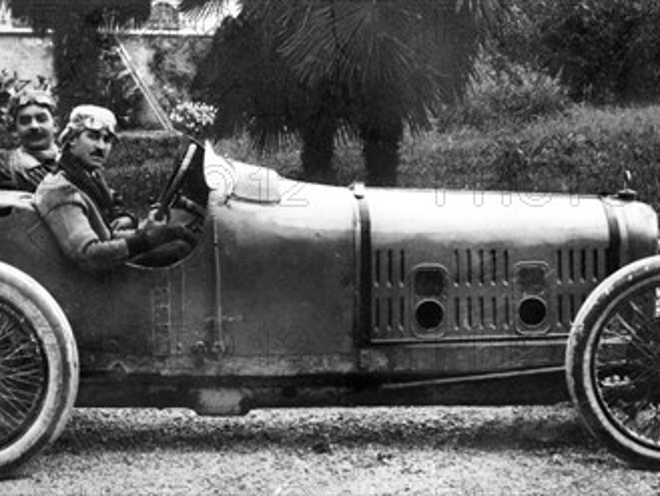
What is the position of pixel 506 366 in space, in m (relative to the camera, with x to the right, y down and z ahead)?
(0.68, 0.46, 5.16)

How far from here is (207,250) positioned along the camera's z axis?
5.01 meters

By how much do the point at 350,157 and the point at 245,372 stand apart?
652cm

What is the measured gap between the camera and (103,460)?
4992 millimetres

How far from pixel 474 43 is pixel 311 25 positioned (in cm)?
114

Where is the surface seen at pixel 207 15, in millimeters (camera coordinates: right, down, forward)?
(-803, -1530, 8628)

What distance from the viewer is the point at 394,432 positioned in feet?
18.0

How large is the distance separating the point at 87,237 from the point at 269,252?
0.70m

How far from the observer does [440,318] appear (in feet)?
17.0

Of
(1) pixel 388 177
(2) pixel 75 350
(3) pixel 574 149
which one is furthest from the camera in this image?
(3) pixel 574 149

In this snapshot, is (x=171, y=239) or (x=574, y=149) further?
(x=574, y=149)

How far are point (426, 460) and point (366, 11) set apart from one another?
11.3ft

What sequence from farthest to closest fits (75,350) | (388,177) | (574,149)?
(574,149) → (388,177) → (75,350)

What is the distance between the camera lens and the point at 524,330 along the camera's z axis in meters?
5.18

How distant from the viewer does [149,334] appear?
16.4 feet

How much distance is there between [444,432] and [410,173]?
590 cm

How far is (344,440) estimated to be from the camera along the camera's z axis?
533 cm

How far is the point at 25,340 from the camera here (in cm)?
483

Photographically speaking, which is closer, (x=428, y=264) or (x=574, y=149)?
(x=428, y=264)

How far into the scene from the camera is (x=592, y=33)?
15101mm

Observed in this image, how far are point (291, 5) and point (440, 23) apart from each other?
0.94 metres

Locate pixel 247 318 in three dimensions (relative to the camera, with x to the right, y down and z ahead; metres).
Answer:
(-0.31, 0.27, 5.04)
